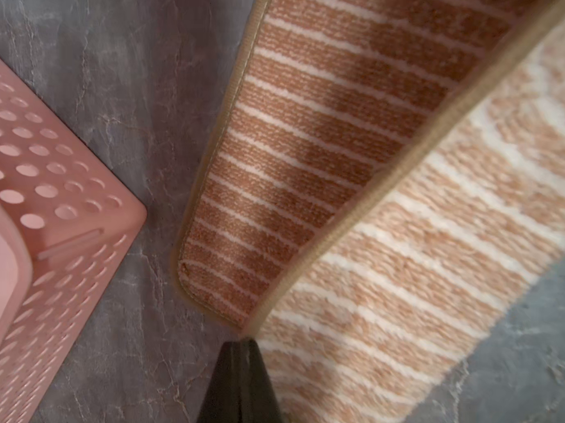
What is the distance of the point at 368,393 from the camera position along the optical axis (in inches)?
4.13

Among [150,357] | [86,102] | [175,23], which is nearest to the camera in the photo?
[175,23]

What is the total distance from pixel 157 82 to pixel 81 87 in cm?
6.1

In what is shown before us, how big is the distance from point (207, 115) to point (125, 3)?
79 millimetres

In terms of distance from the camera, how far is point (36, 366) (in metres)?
0.176

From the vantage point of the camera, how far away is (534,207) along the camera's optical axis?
85 mm

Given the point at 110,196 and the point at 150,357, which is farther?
the point at 150,357

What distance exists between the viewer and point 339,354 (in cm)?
10.2

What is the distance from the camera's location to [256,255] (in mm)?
156

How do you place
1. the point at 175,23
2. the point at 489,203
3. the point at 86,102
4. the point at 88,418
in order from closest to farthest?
the point at 489,203
the point at 175,23
the point at 86,102
the point at 88,418

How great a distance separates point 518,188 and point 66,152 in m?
0.203

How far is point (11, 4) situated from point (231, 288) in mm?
237

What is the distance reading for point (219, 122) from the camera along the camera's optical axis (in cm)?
14.4

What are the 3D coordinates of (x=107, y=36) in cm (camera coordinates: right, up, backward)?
(-10.6, 10.0, -14.8)

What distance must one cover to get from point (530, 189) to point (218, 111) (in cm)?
12.5

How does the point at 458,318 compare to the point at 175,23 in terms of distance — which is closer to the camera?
the point at 458,318

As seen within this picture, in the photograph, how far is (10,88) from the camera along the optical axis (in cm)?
15.0

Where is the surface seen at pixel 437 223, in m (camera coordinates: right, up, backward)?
(0.044, -0.003, -0.089)

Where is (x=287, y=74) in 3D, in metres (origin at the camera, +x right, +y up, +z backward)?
(0.002, 0.061, -0.129)

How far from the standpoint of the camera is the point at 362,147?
0.431 feet

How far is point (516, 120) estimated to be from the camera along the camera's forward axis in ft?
0.252

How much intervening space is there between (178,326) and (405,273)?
15.3 cm

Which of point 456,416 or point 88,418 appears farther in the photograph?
point 88,418
